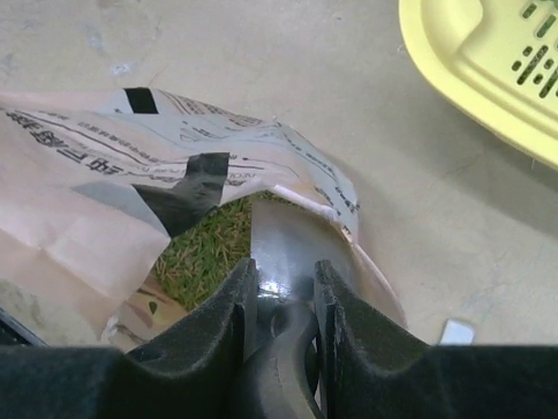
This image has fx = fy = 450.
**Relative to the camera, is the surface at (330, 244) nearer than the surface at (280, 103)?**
Yes.

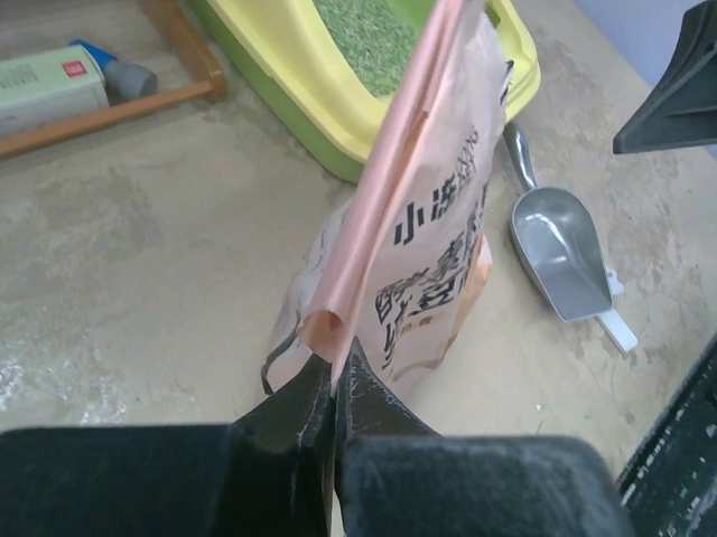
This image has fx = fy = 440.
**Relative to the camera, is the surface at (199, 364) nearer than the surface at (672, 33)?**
Yes.

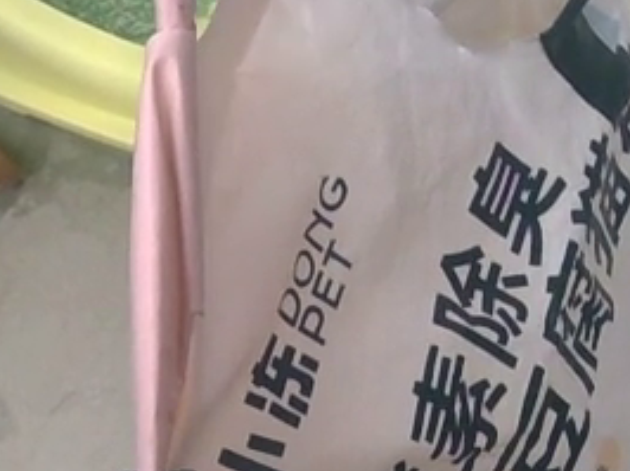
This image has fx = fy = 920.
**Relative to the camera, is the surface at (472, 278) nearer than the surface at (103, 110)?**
Yes.

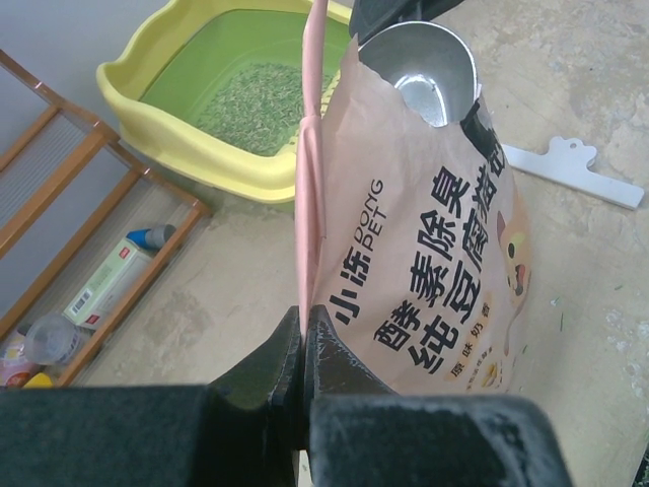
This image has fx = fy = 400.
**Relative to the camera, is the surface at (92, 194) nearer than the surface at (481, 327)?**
No.

